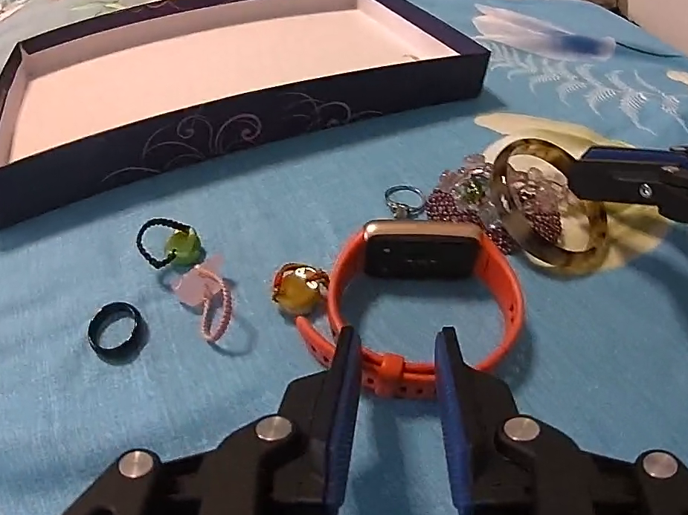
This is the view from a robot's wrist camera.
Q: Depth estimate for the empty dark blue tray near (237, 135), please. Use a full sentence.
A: The distance from the camera to the empty dark blue tray near (237, 135) is 21 cm.
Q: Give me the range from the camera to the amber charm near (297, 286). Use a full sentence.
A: The distance between the camera and the amber charm near (297, 286) comes out to 15 cm.
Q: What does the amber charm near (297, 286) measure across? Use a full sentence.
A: To fit around the amber charm near (297, 286), the fingers should spread 2 cm.
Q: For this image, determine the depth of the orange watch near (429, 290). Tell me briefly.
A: The orange watch near (429, 290) sits 17 cm from the camera.
